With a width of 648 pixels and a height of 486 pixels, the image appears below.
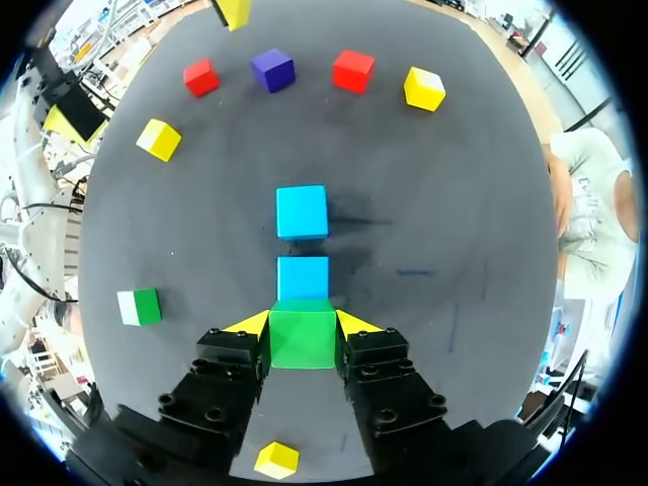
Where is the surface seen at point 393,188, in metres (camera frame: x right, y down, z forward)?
(0.064, -0.036, 0.153)

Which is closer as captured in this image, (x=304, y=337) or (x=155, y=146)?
(x=304, y=337)

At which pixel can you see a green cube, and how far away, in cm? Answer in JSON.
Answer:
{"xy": [302, 339], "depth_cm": 8.8}

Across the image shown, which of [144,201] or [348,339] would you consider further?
[144,201]

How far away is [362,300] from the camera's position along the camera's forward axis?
14.6 centimetres

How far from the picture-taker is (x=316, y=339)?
8.7 cm

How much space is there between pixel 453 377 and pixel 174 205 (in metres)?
0.299

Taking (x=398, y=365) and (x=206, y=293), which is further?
(x=206, y=293)

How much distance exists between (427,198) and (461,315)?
0.338ft

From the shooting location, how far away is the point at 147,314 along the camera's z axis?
0.443ft

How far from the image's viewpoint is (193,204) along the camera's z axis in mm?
161

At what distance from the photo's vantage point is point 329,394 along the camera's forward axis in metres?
0.138

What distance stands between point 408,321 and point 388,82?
222 millimetres

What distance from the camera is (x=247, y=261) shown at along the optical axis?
153mm

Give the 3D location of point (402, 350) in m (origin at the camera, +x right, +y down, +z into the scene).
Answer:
(0.032, 0.040, 0.062)

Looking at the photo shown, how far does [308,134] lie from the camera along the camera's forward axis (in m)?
0.162

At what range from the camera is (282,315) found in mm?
90

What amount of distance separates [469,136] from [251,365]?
0.250 metres
